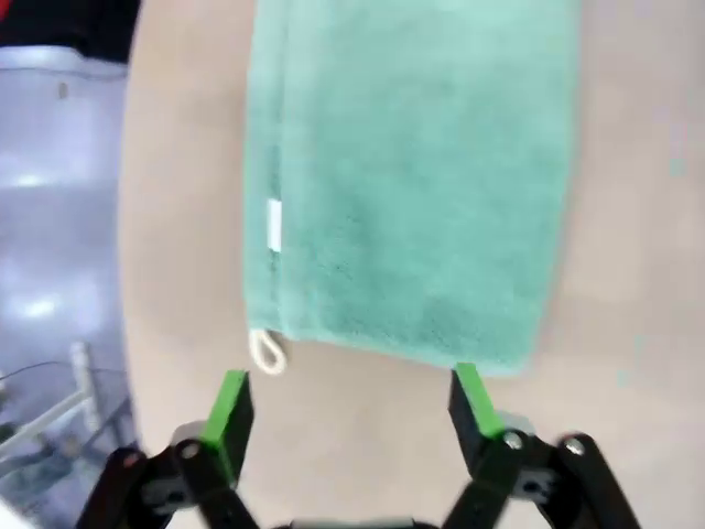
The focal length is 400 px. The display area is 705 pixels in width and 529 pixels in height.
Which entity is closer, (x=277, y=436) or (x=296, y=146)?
(x=296, y=146)

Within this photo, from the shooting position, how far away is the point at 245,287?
10.01 inches

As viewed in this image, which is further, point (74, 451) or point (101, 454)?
point (74, 451)

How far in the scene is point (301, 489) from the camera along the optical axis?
0.290m

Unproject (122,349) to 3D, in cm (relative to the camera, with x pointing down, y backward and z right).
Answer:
(33.2, -147.7, -96.6)

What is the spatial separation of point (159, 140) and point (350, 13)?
0.498 ft

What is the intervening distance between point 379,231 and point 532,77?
0.408 ft

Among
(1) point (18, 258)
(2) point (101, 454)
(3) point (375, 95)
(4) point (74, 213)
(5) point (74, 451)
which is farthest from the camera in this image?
(5) point (74, 451)

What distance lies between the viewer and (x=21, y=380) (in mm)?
1779

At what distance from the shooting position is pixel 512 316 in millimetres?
221

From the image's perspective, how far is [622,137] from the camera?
0.593ft

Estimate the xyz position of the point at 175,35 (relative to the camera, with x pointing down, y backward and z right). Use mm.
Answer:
(-162, -223, -121)

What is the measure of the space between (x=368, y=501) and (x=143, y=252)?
257 mm

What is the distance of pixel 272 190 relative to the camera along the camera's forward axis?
23.3cm

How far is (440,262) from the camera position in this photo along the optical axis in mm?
222

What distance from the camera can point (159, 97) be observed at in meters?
0.237

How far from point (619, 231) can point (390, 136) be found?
0.145m

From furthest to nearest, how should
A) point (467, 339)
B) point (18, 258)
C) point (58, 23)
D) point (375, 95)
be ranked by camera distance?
point (18, 258)
point (58, 23)
point (467, 339)
point (375, 95)

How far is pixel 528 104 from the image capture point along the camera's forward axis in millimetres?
189

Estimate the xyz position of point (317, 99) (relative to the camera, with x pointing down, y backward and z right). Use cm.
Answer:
(-9.8, -21.4, -1.9)

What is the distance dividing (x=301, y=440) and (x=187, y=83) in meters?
0.264

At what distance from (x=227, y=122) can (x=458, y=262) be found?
0.538 ft

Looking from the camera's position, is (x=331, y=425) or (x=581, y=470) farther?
(x=331, y=425)
